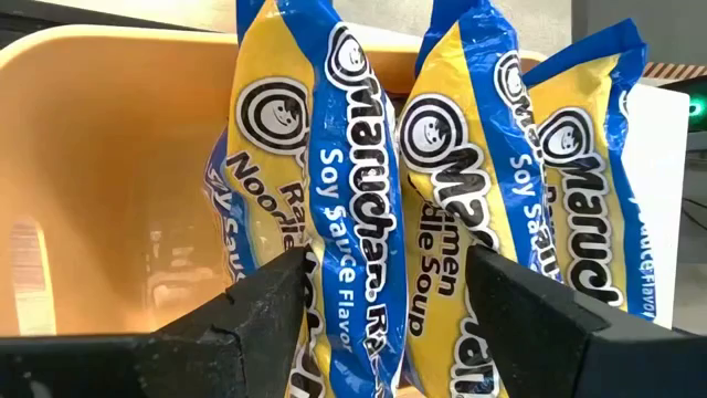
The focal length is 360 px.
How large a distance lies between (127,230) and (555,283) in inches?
6.86

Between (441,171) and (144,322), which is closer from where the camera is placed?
(441,171)

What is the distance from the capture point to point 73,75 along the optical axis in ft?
0.365

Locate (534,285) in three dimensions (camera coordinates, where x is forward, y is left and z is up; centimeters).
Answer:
(7.7, -3.8, -1.9)

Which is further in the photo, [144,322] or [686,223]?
[686,223]

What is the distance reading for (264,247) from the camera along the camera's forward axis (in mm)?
109

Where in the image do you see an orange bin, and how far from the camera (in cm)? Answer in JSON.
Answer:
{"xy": [122, 166], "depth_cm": 16.1}

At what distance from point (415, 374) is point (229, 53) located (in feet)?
0.391

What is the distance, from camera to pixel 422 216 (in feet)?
0.353

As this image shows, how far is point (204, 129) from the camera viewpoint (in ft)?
0.569

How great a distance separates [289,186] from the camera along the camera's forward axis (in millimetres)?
103

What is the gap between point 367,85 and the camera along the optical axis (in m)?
0.090

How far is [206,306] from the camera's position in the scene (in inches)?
2.65

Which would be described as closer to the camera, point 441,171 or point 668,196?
point 441,171

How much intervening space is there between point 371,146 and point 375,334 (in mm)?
48

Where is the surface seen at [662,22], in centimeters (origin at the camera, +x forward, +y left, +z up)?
(139.5, -118.8, 69.5)

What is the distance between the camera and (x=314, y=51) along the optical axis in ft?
0.294

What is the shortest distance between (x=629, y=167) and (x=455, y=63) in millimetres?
245
